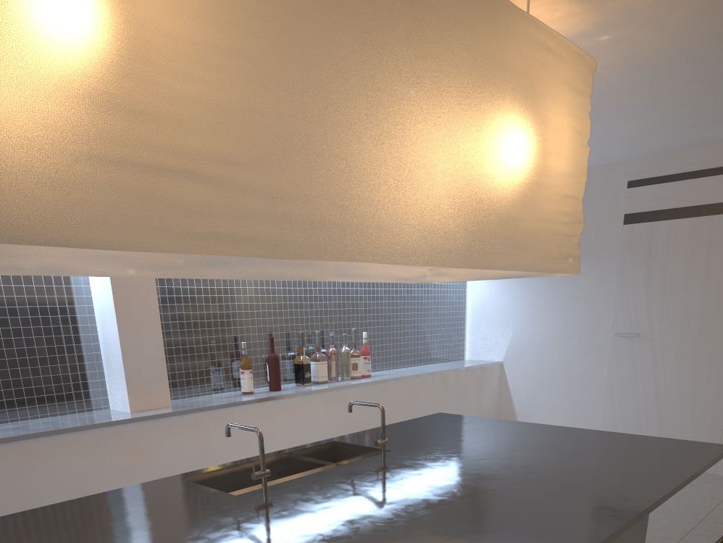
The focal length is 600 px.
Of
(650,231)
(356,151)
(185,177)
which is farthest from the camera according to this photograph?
(650,231)

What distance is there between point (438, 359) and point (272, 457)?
5.90 feet

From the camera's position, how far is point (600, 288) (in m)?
2.76

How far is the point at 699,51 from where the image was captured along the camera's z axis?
167 centimetres

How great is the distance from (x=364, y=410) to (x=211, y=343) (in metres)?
0.63

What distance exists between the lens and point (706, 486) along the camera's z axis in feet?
7.14

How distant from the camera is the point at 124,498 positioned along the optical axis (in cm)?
102

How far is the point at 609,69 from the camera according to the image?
177 cm

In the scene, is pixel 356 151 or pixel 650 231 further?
pixel 650 231

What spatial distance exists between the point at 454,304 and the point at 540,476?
2.05 metres

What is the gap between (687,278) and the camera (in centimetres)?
253

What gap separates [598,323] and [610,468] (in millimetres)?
1707

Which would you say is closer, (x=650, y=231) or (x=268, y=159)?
(x=268, y=159)

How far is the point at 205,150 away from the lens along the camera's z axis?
0.76m

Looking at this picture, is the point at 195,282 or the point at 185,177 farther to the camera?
the point at 195,282

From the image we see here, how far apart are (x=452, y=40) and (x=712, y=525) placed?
5.25ft

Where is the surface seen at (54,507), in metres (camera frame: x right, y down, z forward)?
(-0.54, 0.39, 0.97)

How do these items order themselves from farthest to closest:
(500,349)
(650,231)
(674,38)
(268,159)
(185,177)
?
1. (500,349)
2. (650,231)
3. (674,38)
4. (268,159)
5. (185,177)

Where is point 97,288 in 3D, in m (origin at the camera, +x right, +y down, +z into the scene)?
(-0.73, 0.05, 1.77)

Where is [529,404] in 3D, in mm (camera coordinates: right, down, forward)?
(833, 619, 2931)

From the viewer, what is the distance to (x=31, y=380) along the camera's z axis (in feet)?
5.37

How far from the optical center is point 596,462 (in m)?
1.19

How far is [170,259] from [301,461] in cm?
53
